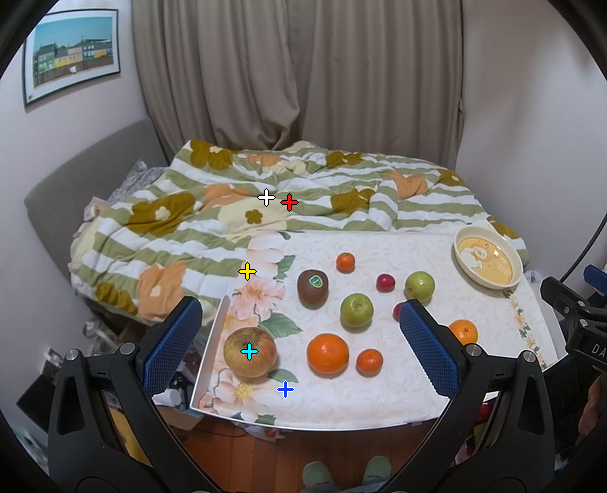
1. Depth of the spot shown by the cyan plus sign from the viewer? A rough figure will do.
Roughly 0.26 m.
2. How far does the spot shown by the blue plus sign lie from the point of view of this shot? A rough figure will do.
Roughly 0.27 m.
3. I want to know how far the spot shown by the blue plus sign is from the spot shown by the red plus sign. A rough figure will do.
Roughly 0.73 m.
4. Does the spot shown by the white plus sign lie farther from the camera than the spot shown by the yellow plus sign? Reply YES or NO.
YES.
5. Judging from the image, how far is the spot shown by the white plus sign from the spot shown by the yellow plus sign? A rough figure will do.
Roughly 0.53 m.
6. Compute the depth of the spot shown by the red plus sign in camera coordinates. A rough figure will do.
Roughly 0.91 m.
